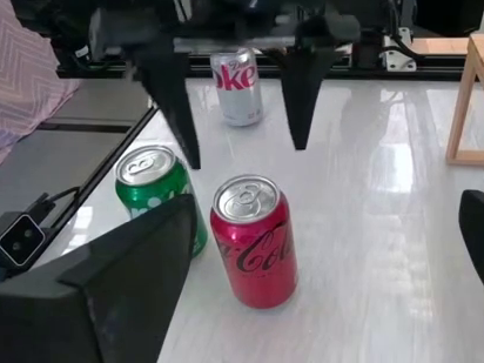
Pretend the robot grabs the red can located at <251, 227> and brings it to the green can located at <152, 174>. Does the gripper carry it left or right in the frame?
left

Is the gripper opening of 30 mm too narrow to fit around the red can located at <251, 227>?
Yep.

